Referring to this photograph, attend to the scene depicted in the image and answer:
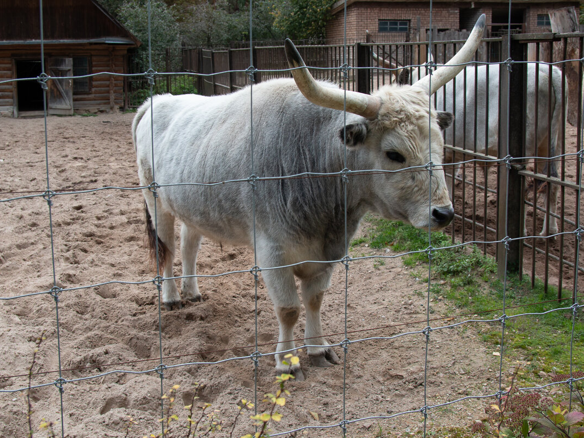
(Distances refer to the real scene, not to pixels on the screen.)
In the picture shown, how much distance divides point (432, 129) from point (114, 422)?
2440 mm

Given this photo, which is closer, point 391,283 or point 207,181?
point 207,181

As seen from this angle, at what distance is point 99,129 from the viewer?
13385mm

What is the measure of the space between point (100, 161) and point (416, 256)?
6058 millimetres

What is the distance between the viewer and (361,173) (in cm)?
324

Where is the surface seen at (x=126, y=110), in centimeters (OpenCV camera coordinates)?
(-522, -342, 1767)

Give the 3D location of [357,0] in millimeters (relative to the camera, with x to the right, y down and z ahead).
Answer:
(2631, -8782, 22633)

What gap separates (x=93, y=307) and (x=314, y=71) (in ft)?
27.3

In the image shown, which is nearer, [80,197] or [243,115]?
[243,115]

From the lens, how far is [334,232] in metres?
3.60

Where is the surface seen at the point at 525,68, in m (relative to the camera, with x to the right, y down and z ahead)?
(1.96, -1.27, 4.72)

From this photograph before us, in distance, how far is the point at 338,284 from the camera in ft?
17.2

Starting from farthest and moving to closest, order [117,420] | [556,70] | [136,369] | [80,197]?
[80,197]
[556,70]
[136,369]
[117,420]

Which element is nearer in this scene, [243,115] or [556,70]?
[243,115]

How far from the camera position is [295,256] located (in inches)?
139

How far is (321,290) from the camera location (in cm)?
388

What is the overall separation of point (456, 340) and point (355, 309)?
898 mm

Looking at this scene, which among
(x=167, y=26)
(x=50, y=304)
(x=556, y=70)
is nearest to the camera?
(x=50, y=304)

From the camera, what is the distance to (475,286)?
494cm

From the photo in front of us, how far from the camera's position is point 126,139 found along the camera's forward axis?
1190 cm

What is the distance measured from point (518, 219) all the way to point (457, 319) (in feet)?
3.95

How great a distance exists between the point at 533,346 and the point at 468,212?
3244 millimetres

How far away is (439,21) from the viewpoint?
24.7 meters
